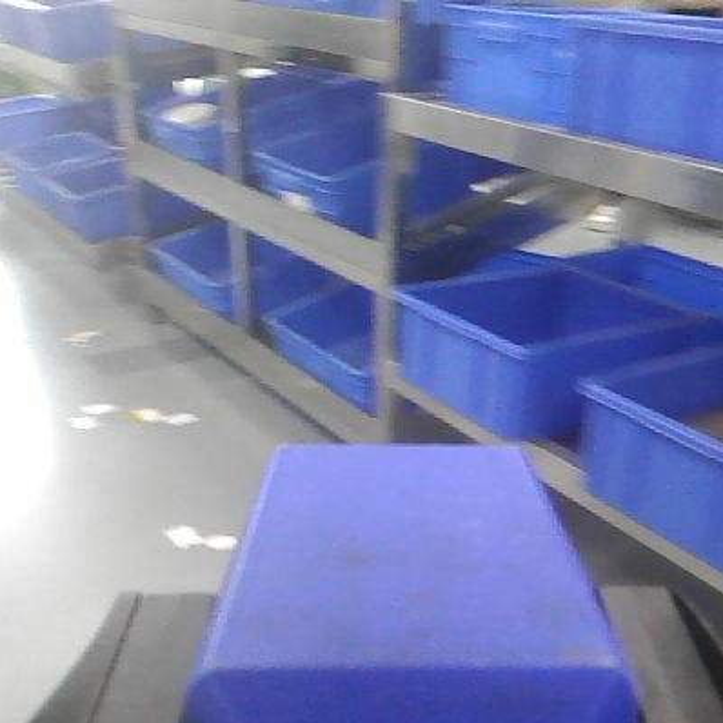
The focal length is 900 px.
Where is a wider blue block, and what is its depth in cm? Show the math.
Position in the image: (411, 685)
Opposite edges: (200, 659), (623, 659)
Apparent size = 623 - 200 = 423 px
Real size: about 4.1 cm
Distance = focal length * real size / apparent size = 900 * 4.1 / 423 = 8.7 cm
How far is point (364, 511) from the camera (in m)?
0.114
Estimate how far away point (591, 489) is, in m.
1.446
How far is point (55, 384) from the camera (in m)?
2.874
